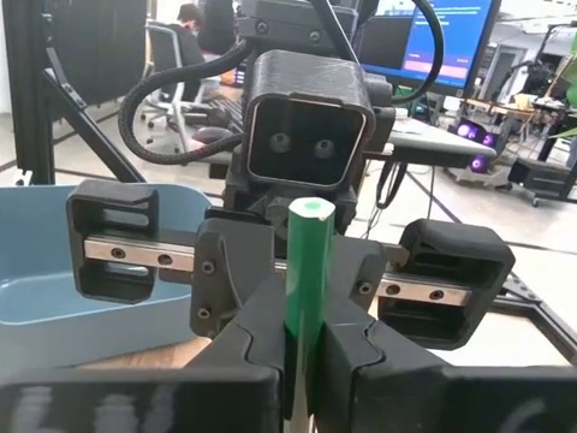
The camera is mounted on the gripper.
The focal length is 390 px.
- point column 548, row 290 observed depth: 9.1 ft.
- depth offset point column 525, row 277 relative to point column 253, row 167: 8.9 ft.
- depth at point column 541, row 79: 14.9 ft.
